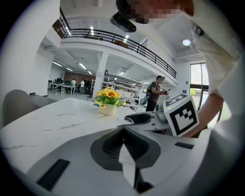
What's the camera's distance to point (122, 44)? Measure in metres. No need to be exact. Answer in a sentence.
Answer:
The depth is 2.4m.
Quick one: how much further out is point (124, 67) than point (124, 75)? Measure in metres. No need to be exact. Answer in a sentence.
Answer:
It's 1.0m deeper.
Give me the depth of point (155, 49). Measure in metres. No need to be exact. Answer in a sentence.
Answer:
I'd estimate 2.9m.
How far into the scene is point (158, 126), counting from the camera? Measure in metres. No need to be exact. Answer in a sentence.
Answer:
Point (158, 126) sits about 0.1m away.
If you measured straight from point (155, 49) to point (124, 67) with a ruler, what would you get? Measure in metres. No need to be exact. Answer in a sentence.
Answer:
The distance is about 2.4m.
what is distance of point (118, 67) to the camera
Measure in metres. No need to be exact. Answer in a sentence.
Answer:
It's roughly 3.8m from the lens.
